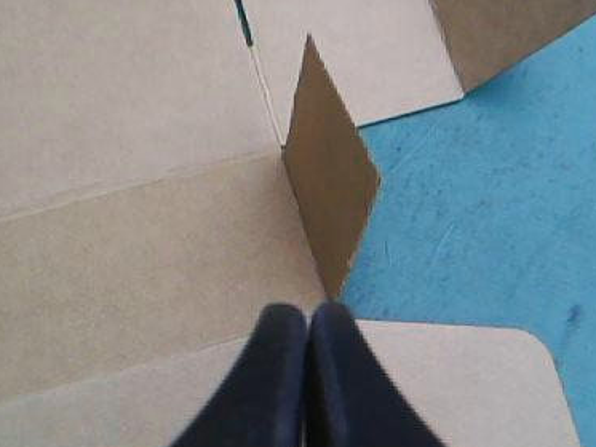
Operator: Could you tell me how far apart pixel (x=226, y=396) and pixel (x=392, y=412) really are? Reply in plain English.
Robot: About 0.019 m.
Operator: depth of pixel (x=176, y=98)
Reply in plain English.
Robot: Maybe 0.423 m.
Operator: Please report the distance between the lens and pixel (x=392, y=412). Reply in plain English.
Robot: Somewhere near 0.090 m.
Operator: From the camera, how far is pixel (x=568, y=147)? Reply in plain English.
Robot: Estimated at 0.418 m.
